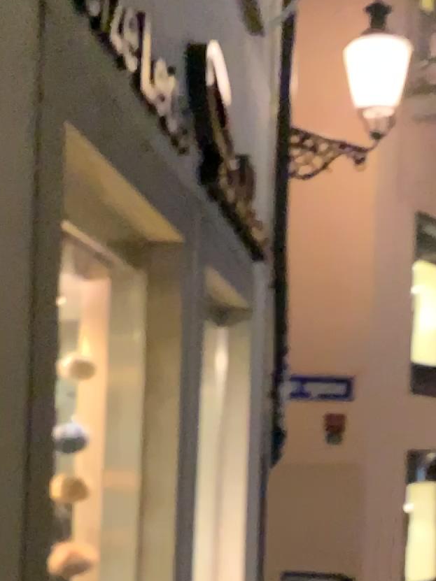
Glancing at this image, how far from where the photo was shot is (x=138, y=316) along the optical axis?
162 inches

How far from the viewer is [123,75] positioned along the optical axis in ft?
9.69

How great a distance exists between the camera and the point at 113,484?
4118mm

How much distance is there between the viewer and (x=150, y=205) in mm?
3505

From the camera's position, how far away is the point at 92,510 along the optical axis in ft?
13.1

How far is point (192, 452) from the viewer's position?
4.18 metres

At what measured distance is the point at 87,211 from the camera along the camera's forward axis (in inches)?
136

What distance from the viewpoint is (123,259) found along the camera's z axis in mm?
4116

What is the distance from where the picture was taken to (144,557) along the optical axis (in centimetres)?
417
